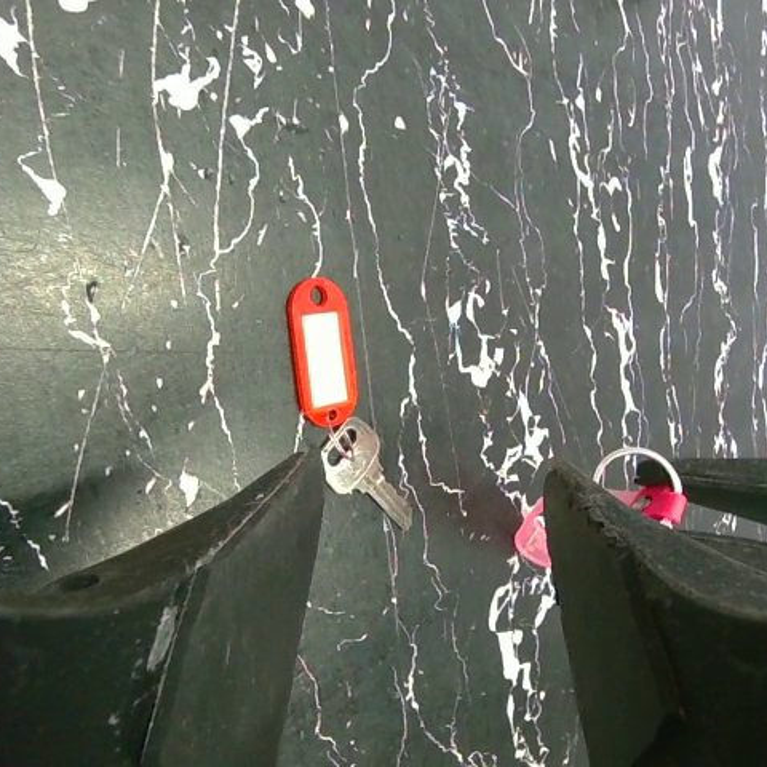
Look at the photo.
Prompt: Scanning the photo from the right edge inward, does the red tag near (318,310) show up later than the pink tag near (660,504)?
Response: yes

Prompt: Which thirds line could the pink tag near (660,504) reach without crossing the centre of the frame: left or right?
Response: right

